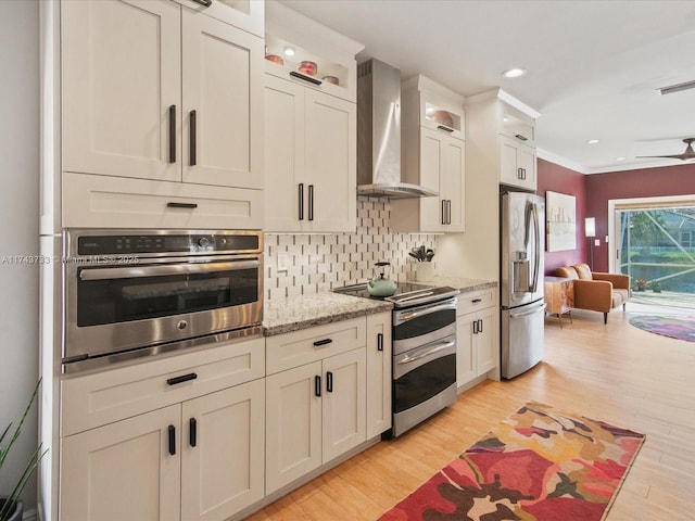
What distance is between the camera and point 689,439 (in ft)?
8.32

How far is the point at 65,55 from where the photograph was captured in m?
1.25

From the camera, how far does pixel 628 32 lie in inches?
97.7

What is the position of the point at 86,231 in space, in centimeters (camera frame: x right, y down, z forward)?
(-93, -10, 131)

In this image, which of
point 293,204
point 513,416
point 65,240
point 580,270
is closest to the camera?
point 65,240

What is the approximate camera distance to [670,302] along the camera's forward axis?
7199mm

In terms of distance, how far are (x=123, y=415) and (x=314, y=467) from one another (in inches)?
41.7

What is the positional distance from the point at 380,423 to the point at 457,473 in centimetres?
52

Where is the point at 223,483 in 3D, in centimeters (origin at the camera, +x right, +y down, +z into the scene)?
(-56, 100, 164)

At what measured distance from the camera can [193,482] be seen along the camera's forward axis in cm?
154

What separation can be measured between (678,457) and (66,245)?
11.5 feet

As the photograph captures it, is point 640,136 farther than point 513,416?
Yes

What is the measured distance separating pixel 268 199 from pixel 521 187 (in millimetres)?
2943

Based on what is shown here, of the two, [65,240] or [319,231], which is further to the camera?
[319,231]

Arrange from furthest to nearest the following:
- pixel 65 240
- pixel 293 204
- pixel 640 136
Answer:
pixel 640 136
pixel 293 204
pixel 65 240

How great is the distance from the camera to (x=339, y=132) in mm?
2506

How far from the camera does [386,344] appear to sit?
237 centimetres

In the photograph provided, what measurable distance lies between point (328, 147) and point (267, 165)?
19.5 inches

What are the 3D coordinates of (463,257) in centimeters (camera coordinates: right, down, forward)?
(119, -3, 375)

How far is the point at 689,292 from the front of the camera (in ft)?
23.3

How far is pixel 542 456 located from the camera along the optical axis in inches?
91.3

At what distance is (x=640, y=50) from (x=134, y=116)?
346 centimetres

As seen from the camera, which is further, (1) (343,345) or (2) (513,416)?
(2) (513,416)
